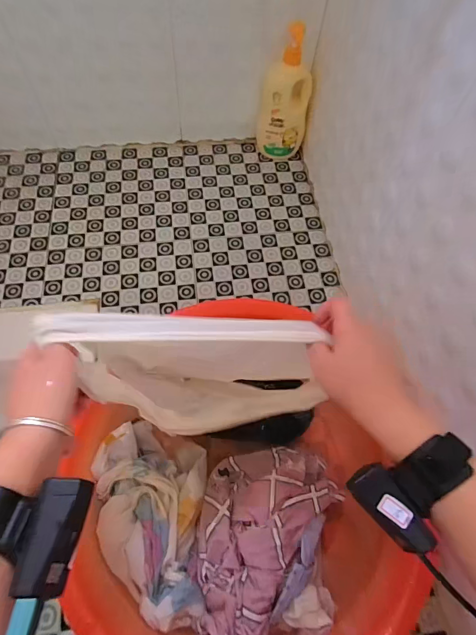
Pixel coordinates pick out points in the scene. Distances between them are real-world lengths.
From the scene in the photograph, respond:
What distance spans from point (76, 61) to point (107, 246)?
353 millimetres

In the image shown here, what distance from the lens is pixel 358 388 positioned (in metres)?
0.331

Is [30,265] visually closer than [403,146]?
No

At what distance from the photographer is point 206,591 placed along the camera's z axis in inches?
16.25

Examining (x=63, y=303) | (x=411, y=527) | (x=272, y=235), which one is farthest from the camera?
(x=272, y=235)

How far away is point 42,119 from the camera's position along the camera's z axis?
2.575 ft

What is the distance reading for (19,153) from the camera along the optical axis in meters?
0.835

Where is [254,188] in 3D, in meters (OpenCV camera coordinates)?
(0.037, -0.291, 0.814)

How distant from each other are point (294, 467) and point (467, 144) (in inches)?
16.97

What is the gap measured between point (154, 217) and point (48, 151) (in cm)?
32.9

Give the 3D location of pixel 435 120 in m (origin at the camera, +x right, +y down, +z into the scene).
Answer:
(0.230, -0.230, 0.420)

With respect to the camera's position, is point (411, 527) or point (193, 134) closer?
point (411, 527)

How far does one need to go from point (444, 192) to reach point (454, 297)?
12.2cm

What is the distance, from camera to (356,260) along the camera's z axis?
0.640 meters

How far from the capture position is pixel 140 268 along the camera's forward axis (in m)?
0.703

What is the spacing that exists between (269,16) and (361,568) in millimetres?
907

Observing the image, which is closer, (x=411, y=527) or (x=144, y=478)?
(x=411, y=527)

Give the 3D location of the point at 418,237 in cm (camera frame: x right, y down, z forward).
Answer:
(23.5, -10.4, 46.8)

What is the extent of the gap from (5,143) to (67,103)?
0.207 metres

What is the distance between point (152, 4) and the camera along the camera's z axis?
0.628 m

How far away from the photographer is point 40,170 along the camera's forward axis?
0.811 m

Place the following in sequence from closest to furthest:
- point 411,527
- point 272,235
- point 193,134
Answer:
point 411,527 → point 272,235 → point 193,134

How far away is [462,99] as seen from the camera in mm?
378
